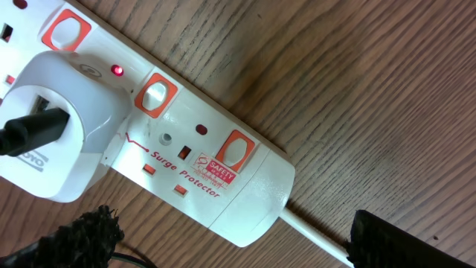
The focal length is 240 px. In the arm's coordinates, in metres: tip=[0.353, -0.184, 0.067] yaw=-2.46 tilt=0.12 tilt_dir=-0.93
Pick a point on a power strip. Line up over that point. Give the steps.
Power strip: pixel (195, 156)
Going straight down, the gripper lands at: (235, 168)
Error right in the image ≈ -0.024 m
Error up in the image ≈ 0.008 m
Image right, in the arm's axes = (cos(yaw), sin(yaw)) = (cos(-2.46), sin(-2.46)) = (-0.777, -0.630)
Image up, in the arm's axes = (-sin(yaw), cos(yaw)) = (0.630, -0.777)
Move = error right * image right + error up * image up = -0.024 * (-0.777, -0.630) + 0.008 * (0.630, -0.777) = (0.024, 0.009) m
New position = tip + move = (0.353, -0.184) + (0.024, 0.009) = (0.377, -0.175) m
Length of the move = sqrt(0.024^2 + 0.009^2) = 0.026 m
Lined up to begin with (within 0.02 m)? 0.026 >= 0.02, so no
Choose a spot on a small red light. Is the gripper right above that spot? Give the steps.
Small red light: pixel (116, 69)
Going straight down, the gripper lands at: (235, 168)
Error right in the image ≈ -0.063 m
Error up in the image ≈ 0.055 m
Image right, in the arm's axes = (cos(yaw), sin(yaw)) = (cos(-2.46), sin(-2.46)) = (-0.777, -0.630)
Image up, in the arm's axes = (-sin(yaw), cos(yaw)) = (0.630, -0.777)
Move = error right * image right + error up * image up = -0.063 * (-0.777, -0.630) + 0.055 * (0.630, -0.777) = (0.084, -0.003) m
New position = tip + move = (0.353, -0.184) + (0.084, -0.003) = (0.437, -0.187) m
Length of the move = sqrt(0.084^2 + (-0.003)^2) = 0.084 m
Lined up (within 0.02 m)? 0.084 >= 0.02, so no
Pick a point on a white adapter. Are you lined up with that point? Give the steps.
White adapter: pixel (63, 81)
Going straight down, the gripper lands at: (235, 168)
Error right in the image ≈ -0.069 m
Error up in the image ≈ 0.052 m
Image right, in the arm's axes = (cos(yaw), sin(yaw)) = (cos(-2.46), sin(-2.46)) = (-0.777, -0.630)
Image up, in the arm's axes = (-sin(yaw), cos(yaw)) = (0.630, -0.777)
Move = error right * image right + error up * image up = -0.069 * (-0.777, -0.630) + 0.052 * (0.630, -0.777) = (0.086, 0.003) m
New position = tip + move = (0.353, -0.184) + (0.086, 0.003) = (0.439, -0.181) m
Length of the move = sqrt(0.086^2 + 0.003^2) = 0.086 m
Lined up (within 0.02 m)? 0.086 >= 0.02, so no
